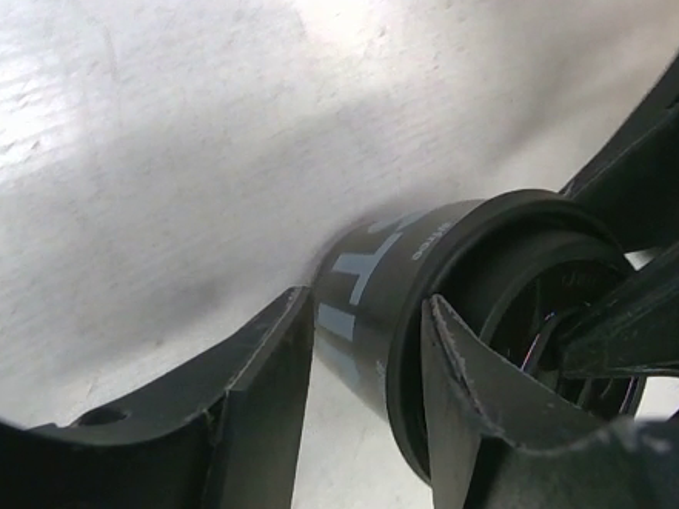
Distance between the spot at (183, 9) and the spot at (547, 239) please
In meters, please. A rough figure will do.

0.14

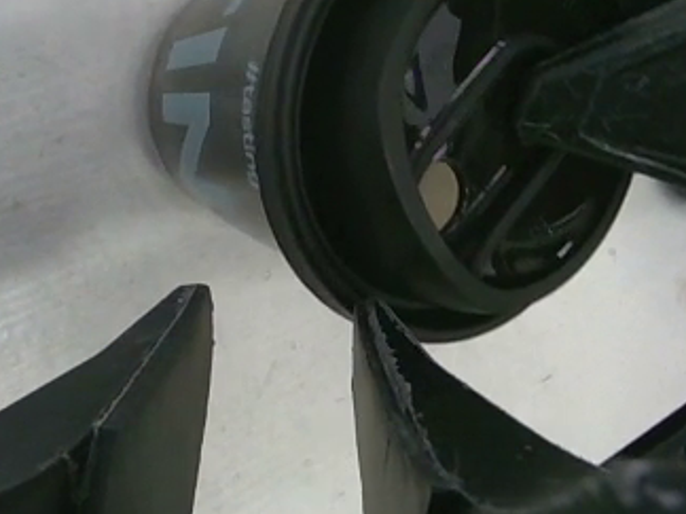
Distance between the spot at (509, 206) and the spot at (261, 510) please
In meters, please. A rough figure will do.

0.16

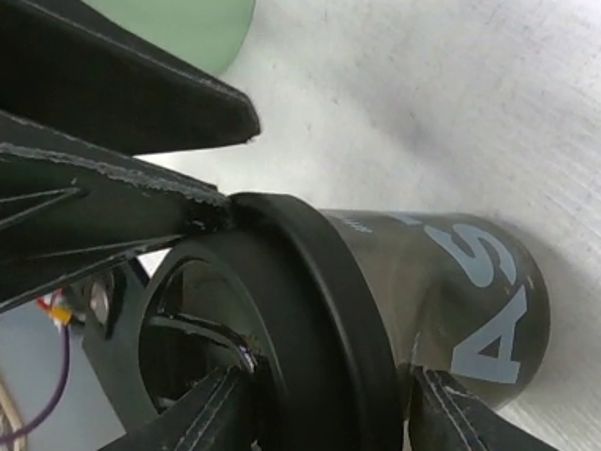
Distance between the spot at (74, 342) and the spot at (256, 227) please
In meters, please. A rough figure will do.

0.48

